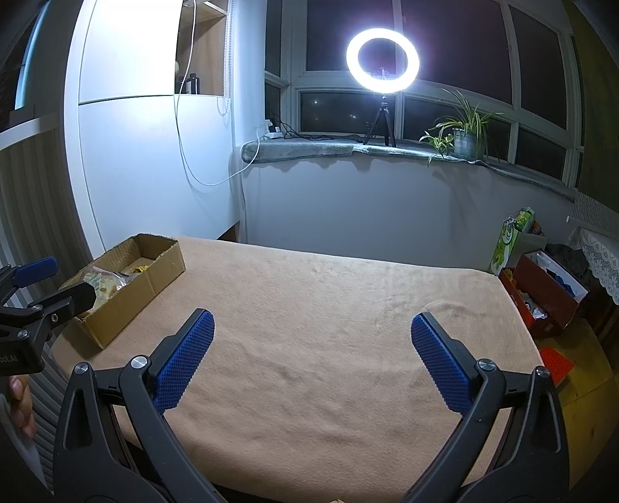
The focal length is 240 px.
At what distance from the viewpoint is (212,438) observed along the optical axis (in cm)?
16.6

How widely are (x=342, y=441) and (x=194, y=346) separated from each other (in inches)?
7.58

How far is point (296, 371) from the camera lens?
10.01 inches

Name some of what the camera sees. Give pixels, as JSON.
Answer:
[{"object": "ring light", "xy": [382, 60]}]

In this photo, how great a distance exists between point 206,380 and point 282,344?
4.38 inches

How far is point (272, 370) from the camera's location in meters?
0.25

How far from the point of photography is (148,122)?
43.3 centimetres

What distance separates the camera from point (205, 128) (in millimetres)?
662

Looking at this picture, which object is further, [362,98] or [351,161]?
[362,98]

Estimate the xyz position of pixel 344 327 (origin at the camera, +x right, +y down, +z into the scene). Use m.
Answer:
(0.047, 0.116, 0.320)

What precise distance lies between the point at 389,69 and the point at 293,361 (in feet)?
3.10

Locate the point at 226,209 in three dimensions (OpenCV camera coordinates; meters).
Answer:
(-0.331, -0.137, 0.890)

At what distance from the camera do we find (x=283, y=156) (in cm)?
82.8

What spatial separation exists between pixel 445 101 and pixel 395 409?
1635 mm

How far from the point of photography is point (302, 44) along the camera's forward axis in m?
1.17

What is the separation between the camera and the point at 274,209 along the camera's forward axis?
93.0 cm

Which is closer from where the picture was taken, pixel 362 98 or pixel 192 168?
pixel 192 168

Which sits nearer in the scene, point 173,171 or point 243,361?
point 243,361
